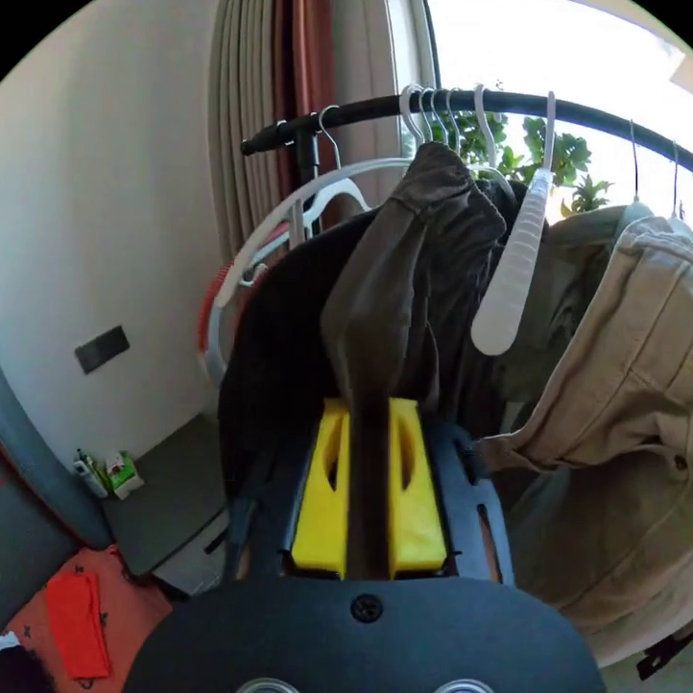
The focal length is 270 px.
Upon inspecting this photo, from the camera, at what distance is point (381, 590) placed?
0.04 metres

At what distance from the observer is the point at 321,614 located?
3.5 cm

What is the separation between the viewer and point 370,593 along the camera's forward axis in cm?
3.9

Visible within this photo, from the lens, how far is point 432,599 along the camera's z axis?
3.6 cm

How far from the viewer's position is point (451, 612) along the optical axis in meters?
0.03

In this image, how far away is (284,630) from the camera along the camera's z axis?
3.1 centimetres
